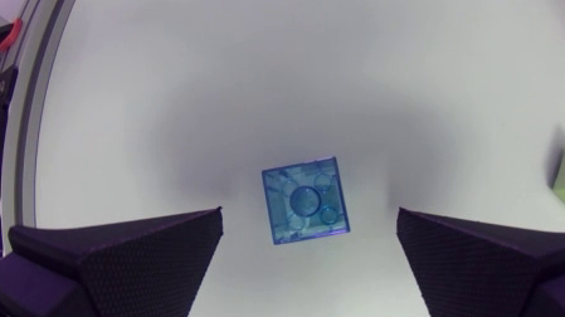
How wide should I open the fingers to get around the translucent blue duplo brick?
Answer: 0.031 m
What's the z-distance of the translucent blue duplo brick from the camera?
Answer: 0.116 m
